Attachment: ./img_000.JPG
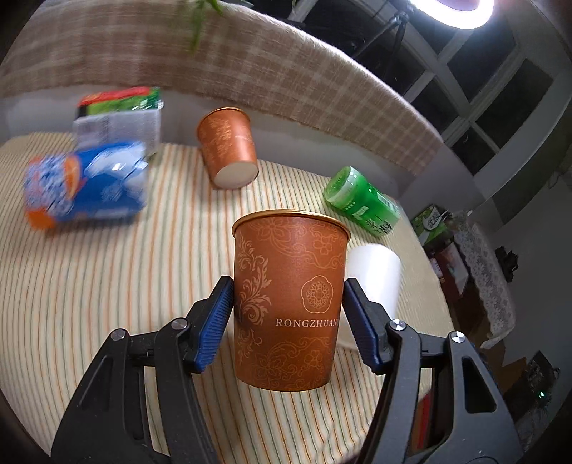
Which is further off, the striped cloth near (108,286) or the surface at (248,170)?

The more distant is the surface at (248,170).

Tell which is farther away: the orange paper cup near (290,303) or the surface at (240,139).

The farther one is the surface at (240,139).

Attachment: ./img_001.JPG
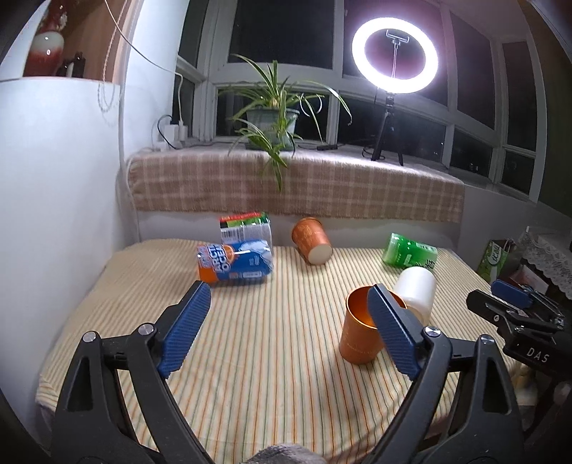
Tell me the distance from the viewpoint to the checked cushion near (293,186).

Somewhere near 47.5 centimetres.

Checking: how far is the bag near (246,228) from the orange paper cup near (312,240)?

My estimate is 12.4 centimetres.

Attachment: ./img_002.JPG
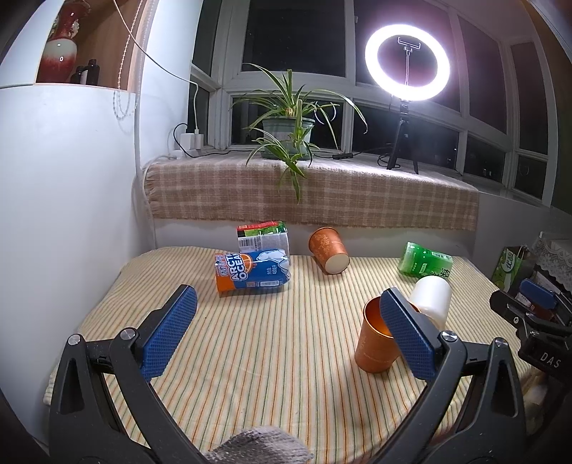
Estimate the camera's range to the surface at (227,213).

49.1 centimetres from the camera.

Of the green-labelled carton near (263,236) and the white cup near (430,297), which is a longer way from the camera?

The green-labelled carton, I'd say.

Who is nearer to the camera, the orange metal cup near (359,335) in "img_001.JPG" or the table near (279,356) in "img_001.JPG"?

The orange metal cup is closer.

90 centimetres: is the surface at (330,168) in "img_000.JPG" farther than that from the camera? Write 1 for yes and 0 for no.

0

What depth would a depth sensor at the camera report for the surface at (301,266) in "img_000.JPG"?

The depth is 9.6 centimetres.

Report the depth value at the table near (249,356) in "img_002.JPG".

Somewhere near 24.0 centimetres.

